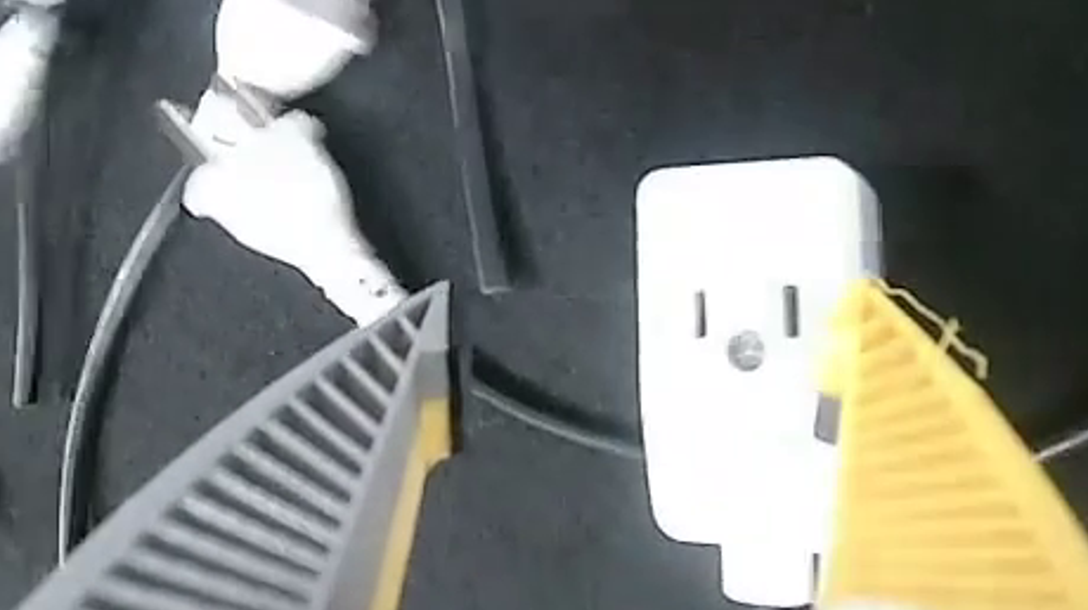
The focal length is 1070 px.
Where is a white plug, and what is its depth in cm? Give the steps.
Position in the image: (753, 247)
Edges: (758, 161), (758, 604)
Size in pixels = 604 - 161 = 443 px
True size: about 5.8 cm
Distance = focal length * true size / size in pixels = 1070 * 5.8 / 443 = 14.0 cm
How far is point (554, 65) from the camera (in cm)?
18.2
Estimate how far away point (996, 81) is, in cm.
15.0
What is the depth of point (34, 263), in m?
0.238
